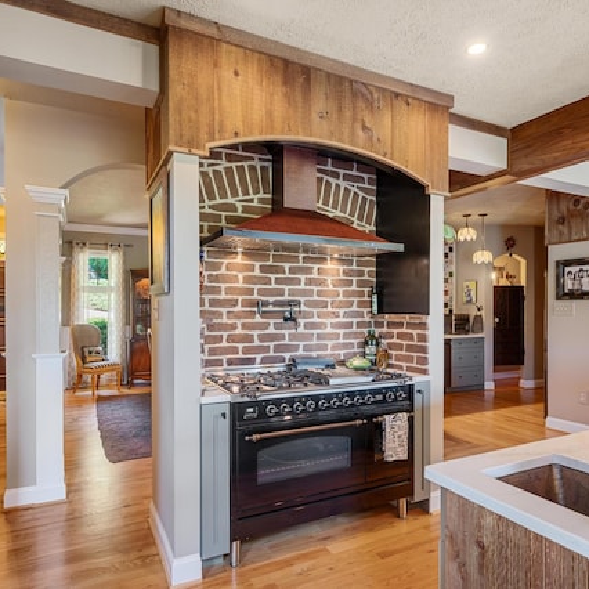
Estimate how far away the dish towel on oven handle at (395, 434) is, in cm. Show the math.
Endpoints: (395, 413), (395, 461)
Actual size ≈ 29.2 cm
Size in the image = 461 - 413 = 48 px
Focal length ≈ 440 px
Distance from the camera = focal length * actual size / size in the image = 440 * 29.2 / 48 = 267.7 cm
